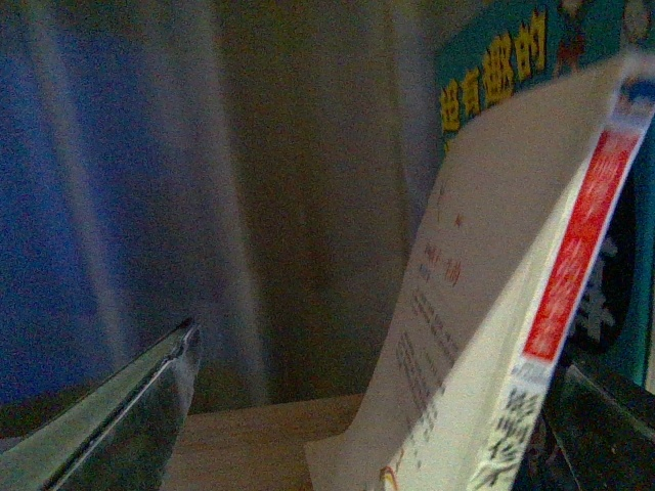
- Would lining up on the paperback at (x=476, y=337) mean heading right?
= yep
